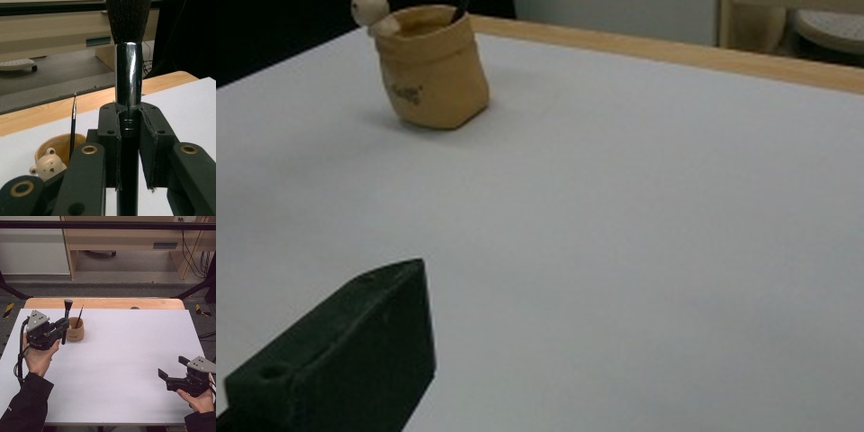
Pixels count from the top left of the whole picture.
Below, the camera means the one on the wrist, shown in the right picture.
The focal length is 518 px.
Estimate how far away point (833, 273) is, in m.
0.266
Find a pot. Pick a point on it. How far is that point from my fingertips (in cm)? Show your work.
Where the fingertips would meet: pixel (657, 276), depth ≈ 11.2 cm
Pot: pixel (432, 70), depth ≈ 38.7 cm
Forward = object depth − fingertip depth = 38.7 − 11.2 = 27.5 cm
Right of the fingertips ≈ -14.6 cm
Down from the fingertips ≈ -13.9 cm
Distance = √(forward² + right² + down²) = √(27.5² + (-14.6)² + (-13.9)²) = 34.1 cm
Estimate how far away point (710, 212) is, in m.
0.313
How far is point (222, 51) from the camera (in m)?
1.055
